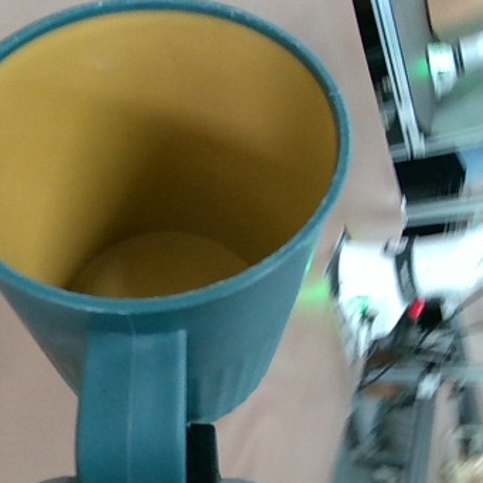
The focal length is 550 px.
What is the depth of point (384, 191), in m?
1.583
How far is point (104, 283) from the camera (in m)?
0.184
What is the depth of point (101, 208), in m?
0.171
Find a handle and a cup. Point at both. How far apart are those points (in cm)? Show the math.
Handle: pixel (132, 414), depth: about 9.2 cm
Cup: pixel (140, 155), depth: about 15.8 cm
Difference in the image plane: about 5.5 cm
Depth difference = 15.8 - 9.2 = 6.6 cm
Distance = sqrt(difference in the image plane^2 + depth difference^2) = sqrt(5.5^2 + 6.6^2) = 8.6 cm
